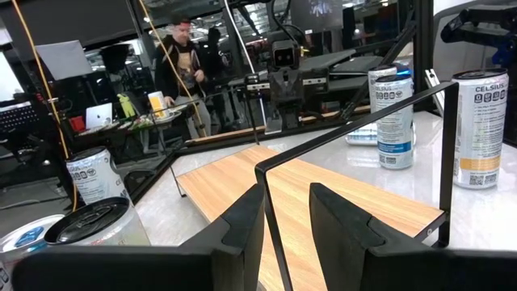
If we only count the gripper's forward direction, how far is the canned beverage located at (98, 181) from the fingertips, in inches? 9.0 in
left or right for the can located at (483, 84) right
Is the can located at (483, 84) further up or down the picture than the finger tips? up
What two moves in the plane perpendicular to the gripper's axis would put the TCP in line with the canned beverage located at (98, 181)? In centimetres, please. left by 24.0 cm; down by 11.3 cm
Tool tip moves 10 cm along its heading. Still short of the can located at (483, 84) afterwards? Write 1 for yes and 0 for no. 1
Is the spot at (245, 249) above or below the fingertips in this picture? below
